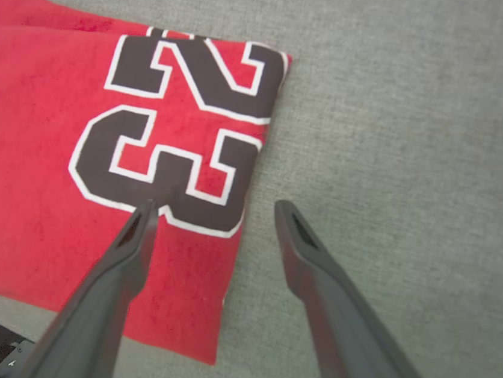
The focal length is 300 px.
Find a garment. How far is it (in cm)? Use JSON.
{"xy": [8, 157], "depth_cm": 14.3}
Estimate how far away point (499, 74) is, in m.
0.12
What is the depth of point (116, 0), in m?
0.16
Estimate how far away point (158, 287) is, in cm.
14.2
